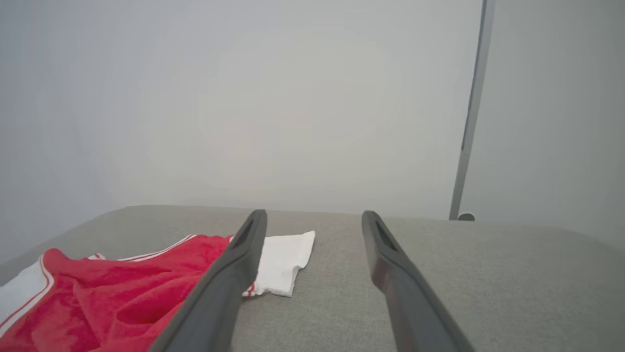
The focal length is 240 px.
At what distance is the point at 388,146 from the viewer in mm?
590

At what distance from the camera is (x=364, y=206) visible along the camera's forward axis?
655 millimetres

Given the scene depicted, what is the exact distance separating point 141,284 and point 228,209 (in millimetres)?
264

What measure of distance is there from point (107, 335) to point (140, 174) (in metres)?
0.703

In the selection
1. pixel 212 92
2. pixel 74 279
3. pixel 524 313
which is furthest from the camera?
pixel 212 92

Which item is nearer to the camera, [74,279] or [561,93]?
[74,279]

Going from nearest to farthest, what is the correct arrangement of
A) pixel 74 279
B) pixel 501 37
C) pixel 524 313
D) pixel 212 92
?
pixel 524 313, pixel 74 279, pixel 501 37, pixel 212 92

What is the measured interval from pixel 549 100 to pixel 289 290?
68.9 cm

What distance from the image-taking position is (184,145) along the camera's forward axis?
0.712 metres

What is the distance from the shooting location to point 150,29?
606 millimetres

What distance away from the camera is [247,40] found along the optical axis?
0.571 m

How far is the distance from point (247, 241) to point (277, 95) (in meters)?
0.586

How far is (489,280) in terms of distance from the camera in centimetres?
27.7

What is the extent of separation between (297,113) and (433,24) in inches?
13.67

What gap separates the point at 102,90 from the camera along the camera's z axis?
703 mm

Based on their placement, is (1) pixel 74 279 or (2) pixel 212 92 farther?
(2) pixel 212 92

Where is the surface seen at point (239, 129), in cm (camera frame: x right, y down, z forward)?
(-20.4, -18.0, 65.7)

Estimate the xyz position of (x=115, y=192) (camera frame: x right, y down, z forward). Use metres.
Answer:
(-0.714, -0.010, 0.841)

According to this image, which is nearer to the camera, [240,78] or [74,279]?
[74,279]

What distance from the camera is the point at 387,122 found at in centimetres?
57.1

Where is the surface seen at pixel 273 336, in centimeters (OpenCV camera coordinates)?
(-4.0, 13.7, 23.0)

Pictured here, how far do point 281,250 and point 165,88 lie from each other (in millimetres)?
620

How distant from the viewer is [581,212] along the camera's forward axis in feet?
1.910
